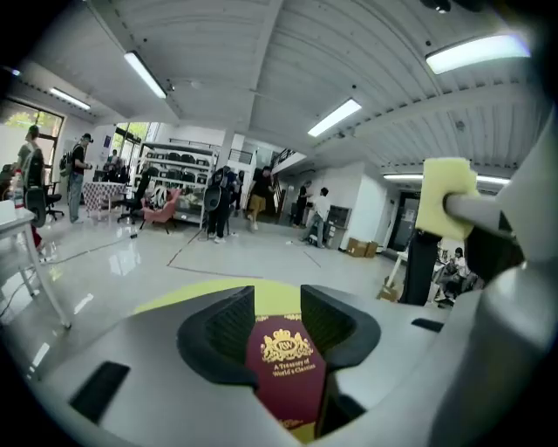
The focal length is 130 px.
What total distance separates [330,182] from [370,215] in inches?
70.82

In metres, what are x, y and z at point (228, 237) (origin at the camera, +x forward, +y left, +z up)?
(2.721, 1.071, -0.291)

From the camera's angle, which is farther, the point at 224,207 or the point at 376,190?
the point at 376,190

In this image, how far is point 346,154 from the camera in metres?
3.204

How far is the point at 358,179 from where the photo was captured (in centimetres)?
335.5

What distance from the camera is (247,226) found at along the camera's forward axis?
11.895ft

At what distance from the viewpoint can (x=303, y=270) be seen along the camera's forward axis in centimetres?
208.5

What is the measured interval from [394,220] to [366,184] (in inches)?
93.08

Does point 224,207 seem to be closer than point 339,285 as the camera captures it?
No

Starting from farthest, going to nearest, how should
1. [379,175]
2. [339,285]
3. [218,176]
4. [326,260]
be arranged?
[379,175] > [326,260] > [218,176] > [339,285]

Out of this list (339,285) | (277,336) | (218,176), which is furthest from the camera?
(218,176)

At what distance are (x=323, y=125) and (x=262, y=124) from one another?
172.6 centimetres

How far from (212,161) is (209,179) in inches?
16.38

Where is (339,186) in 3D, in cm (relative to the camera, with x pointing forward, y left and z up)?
(404.2, -202.1, 123.4)

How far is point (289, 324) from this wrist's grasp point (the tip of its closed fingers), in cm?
21.7

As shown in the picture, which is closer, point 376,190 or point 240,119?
point 240,119

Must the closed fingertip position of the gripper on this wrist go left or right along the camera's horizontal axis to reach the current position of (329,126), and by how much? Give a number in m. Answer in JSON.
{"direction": "right", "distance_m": 0.820}

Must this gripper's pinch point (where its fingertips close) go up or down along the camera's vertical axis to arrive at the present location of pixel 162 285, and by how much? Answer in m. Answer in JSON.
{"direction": "down", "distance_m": 0.556}

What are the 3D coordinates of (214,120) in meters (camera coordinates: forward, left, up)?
(2.647, 1.650, 2.652)

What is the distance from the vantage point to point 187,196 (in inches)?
102.27

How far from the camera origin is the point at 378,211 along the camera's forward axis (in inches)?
146.92

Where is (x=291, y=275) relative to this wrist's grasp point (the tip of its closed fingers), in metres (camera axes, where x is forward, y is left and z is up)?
(1.735, -0.183, -0.708)

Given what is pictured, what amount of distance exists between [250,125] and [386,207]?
16.571ft

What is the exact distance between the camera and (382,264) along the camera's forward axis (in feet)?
10.120

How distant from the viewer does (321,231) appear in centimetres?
357.5

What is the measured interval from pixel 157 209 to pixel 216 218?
44.59 inches

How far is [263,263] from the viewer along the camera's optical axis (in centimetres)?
202.2
